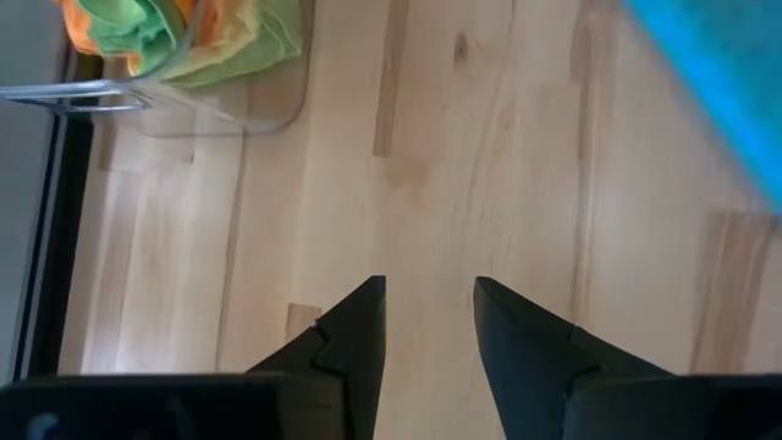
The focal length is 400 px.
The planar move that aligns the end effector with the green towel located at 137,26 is 6 inches left and 3 inches up.
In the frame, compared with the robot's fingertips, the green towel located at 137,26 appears higher.
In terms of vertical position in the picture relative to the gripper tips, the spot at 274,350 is further down.
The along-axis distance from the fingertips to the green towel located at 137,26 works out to 6 inches.
